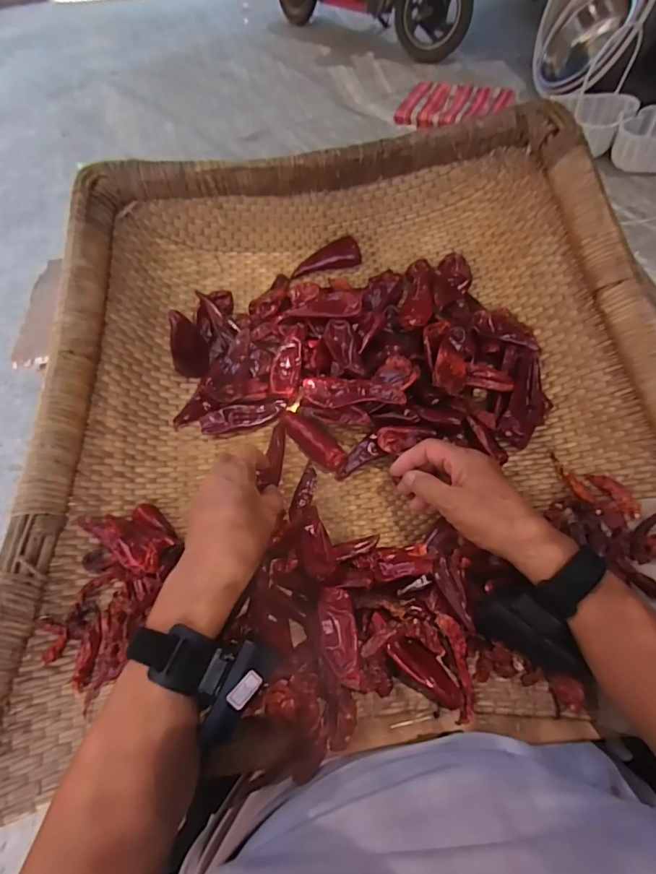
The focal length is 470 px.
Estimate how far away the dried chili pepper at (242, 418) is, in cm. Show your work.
Endpoints: (200, 424), (285, 406)
Real span ~ 9.7 cm
Span in the image = sqrt((285 - 200)**2 + (424 - 406)**2) = 87 px
Depth = focal length * real span / span in the image = 470 * 9.7 / 87 = 52.4 cm
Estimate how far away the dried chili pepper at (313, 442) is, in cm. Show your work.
Endpoints: (285, 410), (341, 469)
Real span ~ 8.5 cm
Span in the image = sqrt((341 - 285)**2 + (469 - 410)**2) = 81 px
Depth = focal length * real span / span in the image = 470 * 8.5 / 81 = 49.3 cm
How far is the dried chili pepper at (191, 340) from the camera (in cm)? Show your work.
Endpoints: (182, 313), (185, 377)
Real span ~ 7.0 cm
Span in the image = sqrt((185 - 182)**2 + (377 - 313)**2) = 64 px
Depth = focal length * real span / span in the image = 470 * 7.0 / 64 = 51.4 cm
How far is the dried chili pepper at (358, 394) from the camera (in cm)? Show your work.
Endpoints: (299, 392), (405, 392)
Real span ~ 10.7 cm
Span in the image = 405 - 299 = 106 px
Depth = focal length * real span / span in the image = 470 * 10.7 / 106 = 47.4 cm
